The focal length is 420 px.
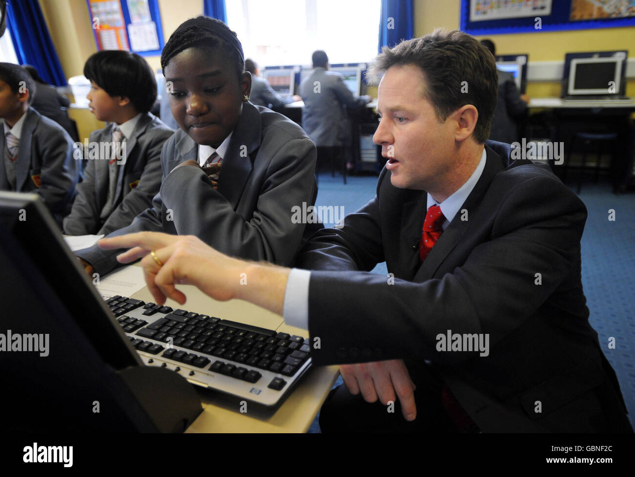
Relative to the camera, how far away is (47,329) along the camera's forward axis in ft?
1.49

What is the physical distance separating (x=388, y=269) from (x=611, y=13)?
4.94 meters

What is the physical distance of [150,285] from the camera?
0.71m

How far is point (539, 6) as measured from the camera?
465 cm

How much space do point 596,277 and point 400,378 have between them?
236 cm

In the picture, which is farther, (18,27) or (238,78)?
(18,27)

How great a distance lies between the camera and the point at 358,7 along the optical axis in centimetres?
571

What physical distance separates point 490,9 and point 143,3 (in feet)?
16.5

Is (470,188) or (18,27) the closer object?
(470,188)

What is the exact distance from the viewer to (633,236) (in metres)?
3.15

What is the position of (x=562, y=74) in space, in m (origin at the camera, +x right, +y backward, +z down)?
(2.76, -4.72, -1.86)

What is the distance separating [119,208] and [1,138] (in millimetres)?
980

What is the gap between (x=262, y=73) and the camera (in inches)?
247

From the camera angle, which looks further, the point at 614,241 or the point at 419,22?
the point at 419,22

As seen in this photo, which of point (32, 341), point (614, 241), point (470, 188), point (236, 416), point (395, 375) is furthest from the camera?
point (614, 241)

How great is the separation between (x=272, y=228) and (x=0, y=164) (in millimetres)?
1909

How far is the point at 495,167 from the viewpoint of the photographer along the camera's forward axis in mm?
1015

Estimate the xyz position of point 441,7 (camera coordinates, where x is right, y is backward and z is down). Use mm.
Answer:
(1523, -5124, -2833)

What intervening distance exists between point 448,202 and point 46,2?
806 centimetres

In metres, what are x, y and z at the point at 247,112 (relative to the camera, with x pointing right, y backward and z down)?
(-0.21, -1.28, -0.38)

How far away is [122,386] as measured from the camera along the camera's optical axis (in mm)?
478

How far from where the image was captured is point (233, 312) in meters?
0.90

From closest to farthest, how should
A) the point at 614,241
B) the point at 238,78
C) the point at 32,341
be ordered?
1. the point at 32,341
2. the point at 238,78
3. the point at 614,241
